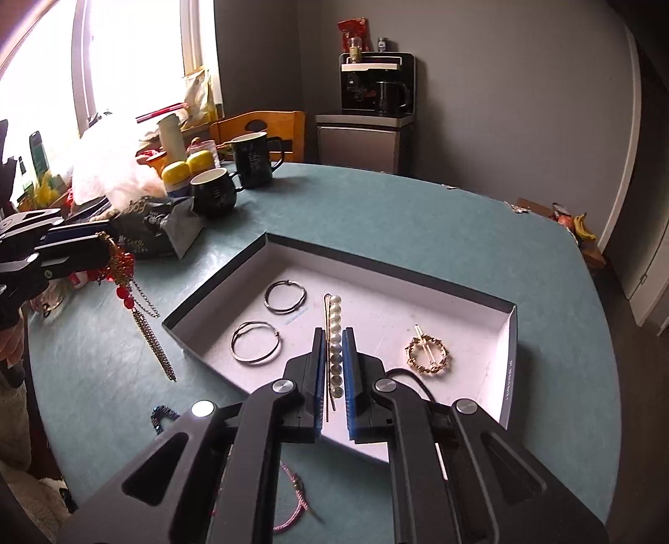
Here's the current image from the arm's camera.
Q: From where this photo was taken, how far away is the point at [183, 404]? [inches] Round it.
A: 7
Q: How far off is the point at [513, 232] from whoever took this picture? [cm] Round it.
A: 36
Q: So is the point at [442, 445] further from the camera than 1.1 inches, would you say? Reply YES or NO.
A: YES
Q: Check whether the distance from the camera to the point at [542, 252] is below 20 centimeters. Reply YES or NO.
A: NO
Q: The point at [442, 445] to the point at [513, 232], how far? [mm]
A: 435
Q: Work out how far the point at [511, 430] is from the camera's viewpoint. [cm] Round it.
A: 15
